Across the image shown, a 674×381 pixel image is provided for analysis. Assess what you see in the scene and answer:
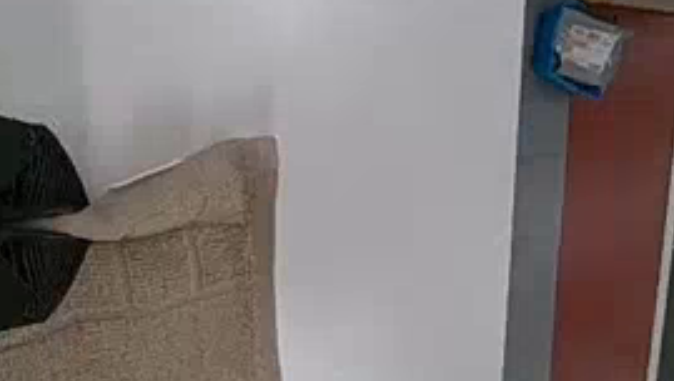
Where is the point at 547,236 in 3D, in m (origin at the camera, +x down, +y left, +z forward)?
(0.165, -0.719, 1.983)

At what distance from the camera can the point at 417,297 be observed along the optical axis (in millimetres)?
313

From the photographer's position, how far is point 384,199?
289mm

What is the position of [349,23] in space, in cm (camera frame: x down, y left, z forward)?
(-7.8, -0.5, 26.3)

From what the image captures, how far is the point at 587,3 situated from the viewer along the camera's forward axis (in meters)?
1.979

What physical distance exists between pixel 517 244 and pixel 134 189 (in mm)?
1818

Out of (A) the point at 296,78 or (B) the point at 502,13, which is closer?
(A) the point at 296,78

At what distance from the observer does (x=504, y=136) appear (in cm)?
34.7

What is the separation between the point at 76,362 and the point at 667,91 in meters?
2.684

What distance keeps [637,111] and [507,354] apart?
1.096 meters

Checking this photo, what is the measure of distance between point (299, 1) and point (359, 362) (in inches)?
7.25

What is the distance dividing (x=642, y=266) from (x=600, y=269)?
1.148 ft

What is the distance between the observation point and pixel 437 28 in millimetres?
300

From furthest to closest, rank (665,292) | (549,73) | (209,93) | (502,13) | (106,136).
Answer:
(665,292)
(549,73)
(502,13)
(209,93)
(106,136)

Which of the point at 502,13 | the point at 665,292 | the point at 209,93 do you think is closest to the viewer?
the point at 209,93

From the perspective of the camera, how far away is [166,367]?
0.208m

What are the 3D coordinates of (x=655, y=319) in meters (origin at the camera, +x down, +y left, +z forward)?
(0.583, -1.407, 2.587)

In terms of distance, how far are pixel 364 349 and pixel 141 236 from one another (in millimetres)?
146

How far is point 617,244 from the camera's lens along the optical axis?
2296 millimetres

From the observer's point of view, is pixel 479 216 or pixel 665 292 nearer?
pixel 479 216

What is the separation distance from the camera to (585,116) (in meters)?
2.046

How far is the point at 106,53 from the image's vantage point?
0.192 meters

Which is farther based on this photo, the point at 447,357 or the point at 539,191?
the point at 539,191
